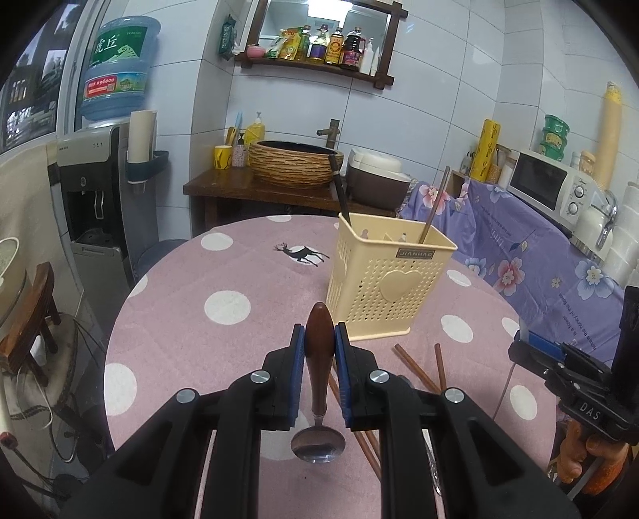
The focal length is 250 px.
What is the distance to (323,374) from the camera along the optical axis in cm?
12.1

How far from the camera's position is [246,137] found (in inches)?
39.75

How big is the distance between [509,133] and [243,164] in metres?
1.445

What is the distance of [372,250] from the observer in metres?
0.241

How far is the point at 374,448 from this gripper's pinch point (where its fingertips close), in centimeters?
17.2

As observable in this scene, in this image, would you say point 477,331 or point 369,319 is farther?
point 477,331

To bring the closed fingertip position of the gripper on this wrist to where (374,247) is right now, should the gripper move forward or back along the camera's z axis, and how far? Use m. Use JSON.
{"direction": "forward", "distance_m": 0.108}

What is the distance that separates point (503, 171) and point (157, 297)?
1.434 metres

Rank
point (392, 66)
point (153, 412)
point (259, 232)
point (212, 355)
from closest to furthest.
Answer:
point (153, 412)
point (212, 355)
point (259, 232)
point (392, 66)

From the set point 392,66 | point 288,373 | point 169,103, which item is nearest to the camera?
point 288,373

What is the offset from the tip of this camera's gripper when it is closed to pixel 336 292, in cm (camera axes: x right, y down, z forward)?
(2.1, -0.5, 16.6)

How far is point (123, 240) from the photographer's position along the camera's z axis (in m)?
0.647

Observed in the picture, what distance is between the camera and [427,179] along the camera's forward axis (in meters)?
1.261

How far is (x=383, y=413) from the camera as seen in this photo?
0.065 m

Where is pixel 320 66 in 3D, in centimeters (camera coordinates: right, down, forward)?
(0.2, -91.8, 83.3)

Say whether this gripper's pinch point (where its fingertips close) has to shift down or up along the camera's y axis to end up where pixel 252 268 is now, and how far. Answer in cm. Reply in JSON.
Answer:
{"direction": "up", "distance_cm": 3.4}

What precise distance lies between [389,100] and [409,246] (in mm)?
1157

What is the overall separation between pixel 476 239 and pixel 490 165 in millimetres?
458

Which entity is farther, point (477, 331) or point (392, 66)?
point (392, 66)

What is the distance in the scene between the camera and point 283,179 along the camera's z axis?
2.726ft

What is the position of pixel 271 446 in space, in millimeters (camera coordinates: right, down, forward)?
(-46, 172, 187)

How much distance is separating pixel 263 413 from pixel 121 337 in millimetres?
304

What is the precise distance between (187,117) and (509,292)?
134.9 cm

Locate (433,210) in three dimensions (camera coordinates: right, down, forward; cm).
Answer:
(16.0, -8.1, 31.4)

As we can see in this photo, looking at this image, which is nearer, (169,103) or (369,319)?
(369,319)

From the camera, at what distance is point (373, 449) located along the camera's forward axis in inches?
7.73

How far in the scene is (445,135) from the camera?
3.619 feet
